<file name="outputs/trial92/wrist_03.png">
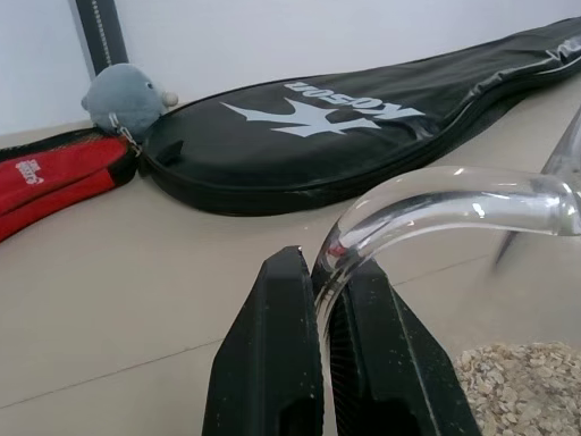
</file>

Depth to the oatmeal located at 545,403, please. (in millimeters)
about 164 millimetres
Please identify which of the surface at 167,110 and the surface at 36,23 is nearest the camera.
the surface at 167,110
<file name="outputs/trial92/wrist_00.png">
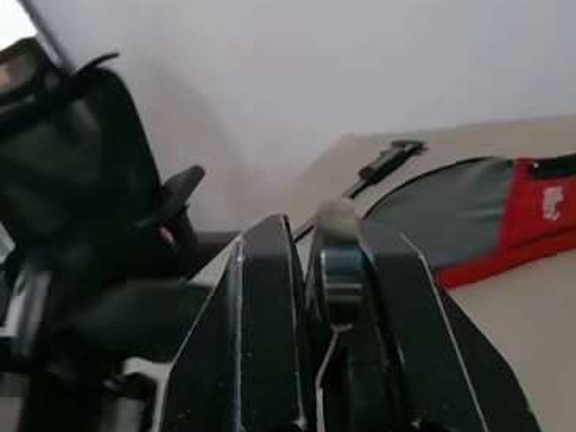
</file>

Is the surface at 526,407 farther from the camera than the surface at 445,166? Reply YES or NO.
NO
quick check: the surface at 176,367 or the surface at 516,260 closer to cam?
the surface at 176,367
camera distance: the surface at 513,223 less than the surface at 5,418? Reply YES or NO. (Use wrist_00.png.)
NO
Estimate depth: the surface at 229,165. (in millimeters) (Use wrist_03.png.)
about 315 millimetres
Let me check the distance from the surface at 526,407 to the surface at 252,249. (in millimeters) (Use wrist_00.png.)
about 36 millimetres
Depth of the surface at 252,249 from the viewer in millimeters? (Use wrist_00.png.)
about 82 millimetres
